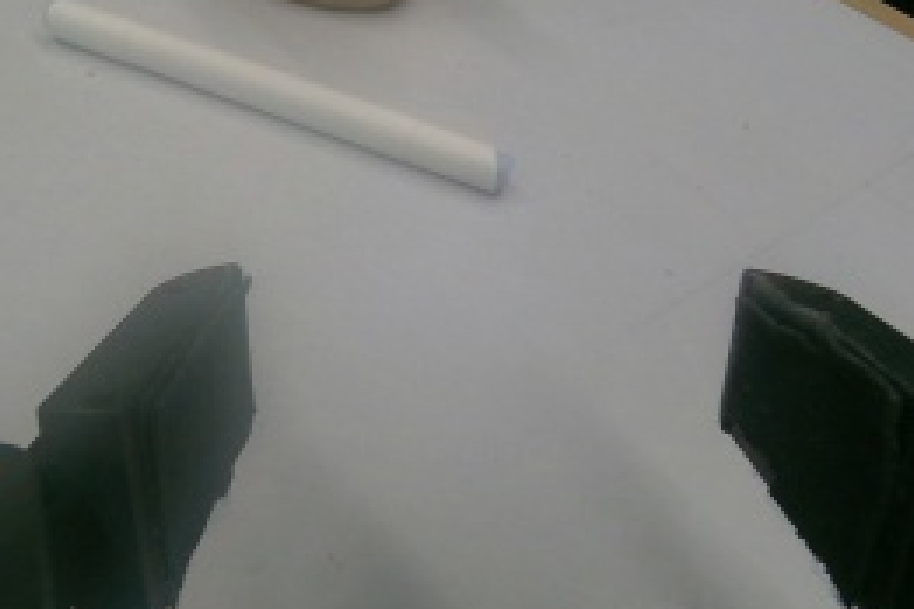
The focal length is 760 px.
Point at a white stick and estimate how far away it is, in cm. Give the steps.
Location: (330, 113)
Endpoints: (46, 13), (502, 173)
Span in pixels = √((502 - 46)² + (173 - 13)²) = 483 px
True span ≈ 14.4 cm
Depth = focal length · true span / span in pixels = 760 · 14.4 / 483 = 22.7 cm
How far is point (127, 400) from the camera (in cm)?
6.7
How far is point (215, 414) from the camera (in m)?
0.09
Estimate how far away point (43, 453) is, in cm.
6.7
